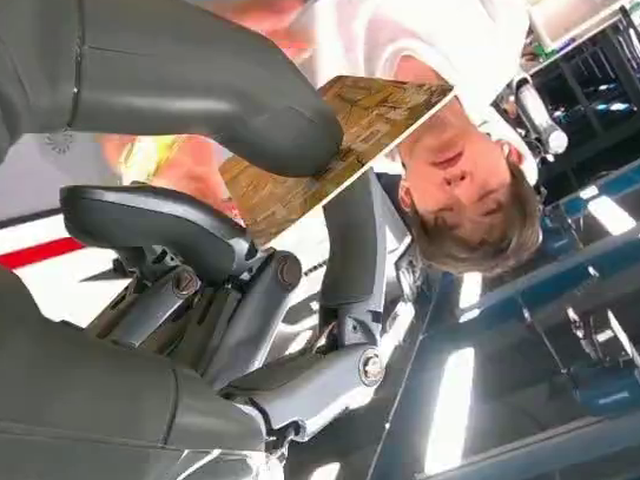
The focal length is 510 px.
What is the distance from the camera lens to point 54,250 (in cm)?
128.6

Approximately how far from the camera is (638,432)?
1.961 meters

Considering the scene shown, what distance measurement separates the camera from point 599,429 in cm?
202.0

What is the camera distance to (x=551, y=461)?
2132mm
